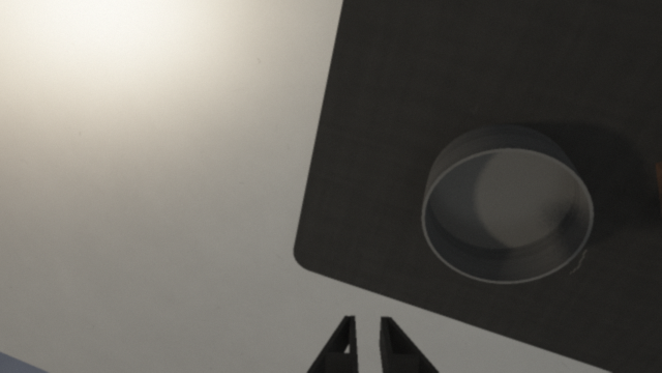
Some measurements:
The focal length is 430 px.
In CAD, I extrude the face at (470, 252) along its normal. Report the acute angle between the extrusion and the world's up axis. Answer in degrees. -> 87°
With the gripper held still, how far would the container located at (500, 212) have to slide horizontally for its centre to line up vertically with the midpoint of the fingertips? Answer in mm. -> 43 mm
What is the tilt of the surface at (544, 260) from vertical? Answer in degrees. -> 1°
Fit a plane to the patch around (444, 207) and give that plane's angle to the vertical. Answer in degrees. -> 90°
